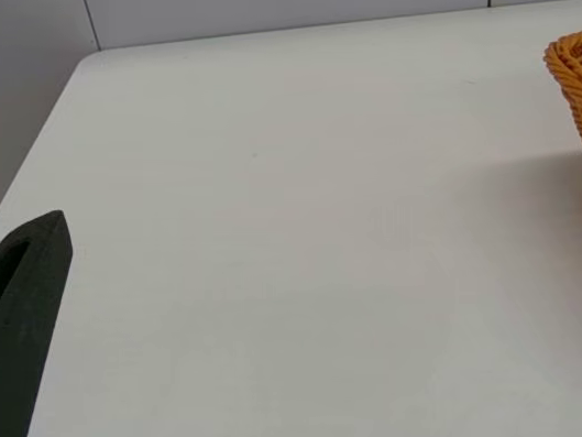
1. Tell me the distance from the camera to the point at (418,403). I need it in cm. Number only.
35.2
2. Tell me the distance from the camera to the point at (441,41). I need it in cm. Number only.
65.8
3. Tell me the distance from the camera to the point at (101,193). I need it in cm. Number only.
51.8
4. Tell me the distance from the camera to the point at (404,139). I need it in cm. Number only.
53.9
5. Tell me the distance from the camera to the point at (362,160). I need it in cm. Number only.
52.3
